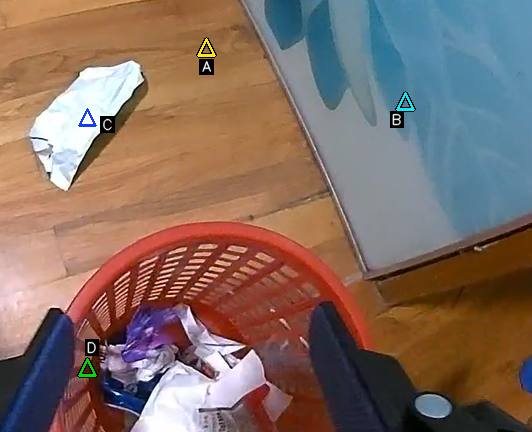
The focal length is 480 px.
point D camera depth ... 18.7 inches
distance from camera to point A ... 28.2 inches
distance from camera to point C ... 23.0 inches
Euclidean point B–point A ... 13.4 inches
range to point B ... 20.7 inches
